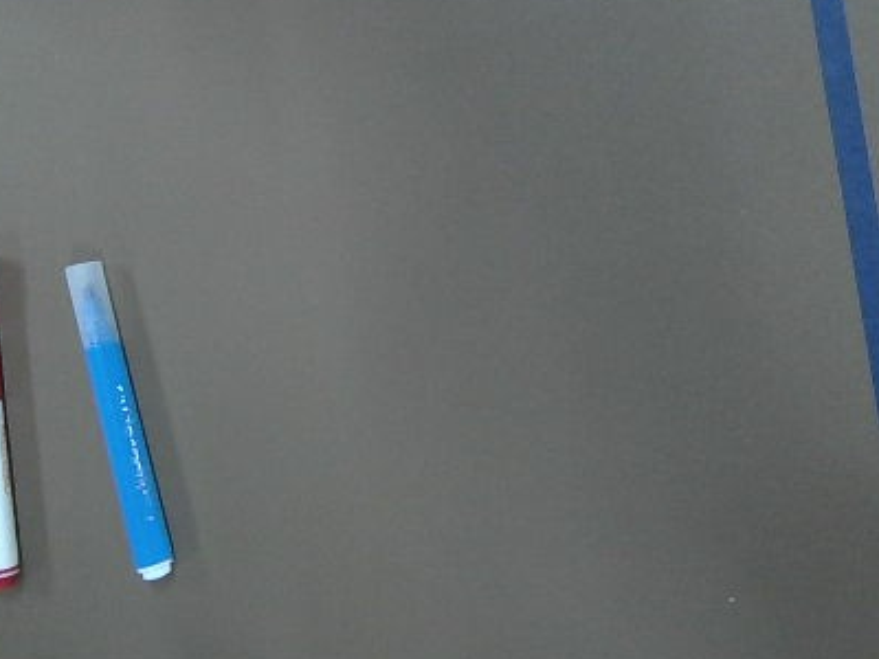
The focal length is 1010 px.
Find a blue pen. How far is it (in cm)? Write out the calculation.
Pixel: (117, 407)
Edge pixels: (84, 264), (158, 576)
Size in the image = √((158 − 84)² + (576 − 264)²) = 321 px
True size ≈ 13.2 cm
Depth = focal length × true size ÷ size in the image = 1010 × 13.2 ÷ 321 = 41.5 cm
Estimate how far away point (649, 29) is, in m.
0.362
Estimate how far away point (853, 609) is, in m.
0.341
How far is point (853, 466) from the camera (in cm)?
34.1
